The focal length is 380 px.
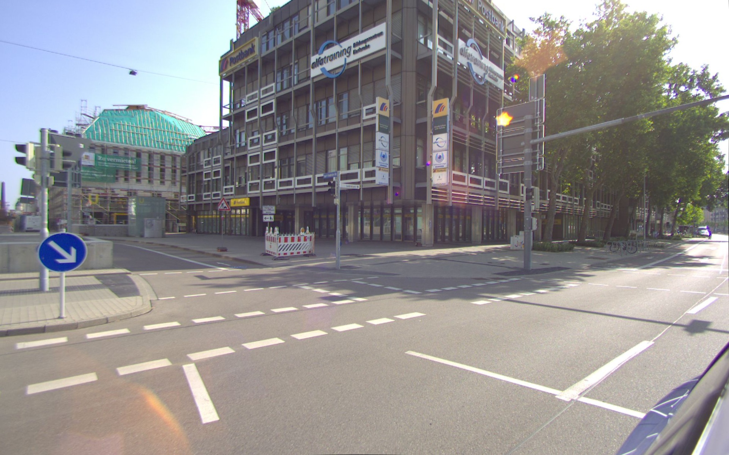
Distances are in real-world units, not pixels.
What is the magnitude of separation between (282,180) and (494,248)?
737 inches

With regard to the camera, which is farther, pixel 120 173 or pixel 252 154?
pixel 120 173

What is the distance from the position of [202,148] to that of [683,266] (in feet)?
166

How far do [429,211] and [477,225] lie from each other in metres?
7.54

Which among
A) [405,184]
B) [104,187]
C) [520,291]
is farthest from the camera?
[104,187]

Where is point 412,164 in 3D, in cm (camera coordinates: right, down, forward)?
(342, -364, 2415)

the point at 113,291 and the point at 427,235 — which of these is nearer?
the point at 113,291

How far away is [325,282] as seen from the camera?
10.7 m

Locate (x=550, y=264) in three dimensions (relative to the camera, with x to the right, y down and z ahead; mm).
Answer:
(8635, 1780, 17035)

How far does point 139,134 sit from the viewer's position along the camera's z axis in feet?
197

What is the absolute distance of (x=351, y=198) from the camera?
2741 centimetres

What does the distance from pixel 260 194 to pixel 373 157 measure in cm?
1267

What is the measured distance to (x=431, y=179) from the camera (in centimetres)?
2350

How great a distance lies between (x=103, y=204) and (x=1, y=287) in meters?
55.8

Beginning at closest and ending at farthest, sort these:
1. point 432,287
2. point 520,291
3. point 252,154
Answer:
1. point 520,291
2. point 432,287
3. point 252,154

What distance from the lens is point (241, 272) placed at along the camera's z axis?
42.1 feet

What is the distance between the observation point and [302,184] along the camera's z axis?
29.6 m

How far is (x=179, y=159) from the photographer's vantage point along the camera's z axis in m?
53.3

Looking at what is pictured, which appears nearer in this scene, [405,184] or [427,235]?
[405,184]

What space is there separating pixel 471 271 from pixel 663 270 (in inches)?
314

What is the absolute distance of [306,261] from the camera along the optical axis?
1667cm

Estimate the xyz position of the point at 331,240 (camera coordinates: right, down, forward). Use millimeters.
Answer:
(-2440, 1453, 32360)

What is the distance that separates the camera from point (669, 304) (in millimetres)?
7782
